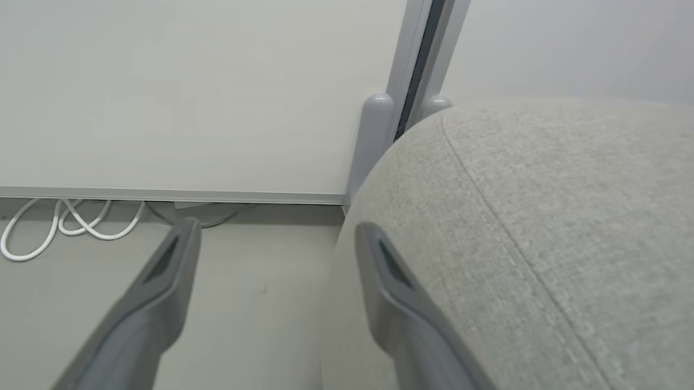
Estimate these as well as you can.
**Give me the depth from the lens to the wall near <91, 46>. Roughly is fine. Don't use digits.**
Forty-one centimetres.

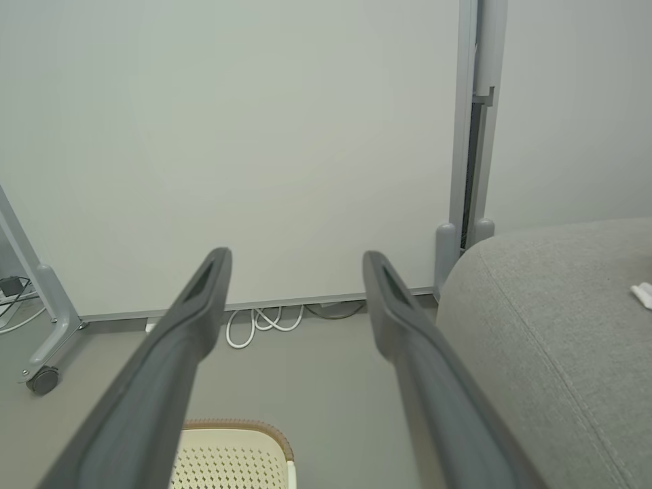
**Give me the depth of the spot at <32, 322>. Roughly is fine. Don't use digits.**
Ninety-five centimetres.

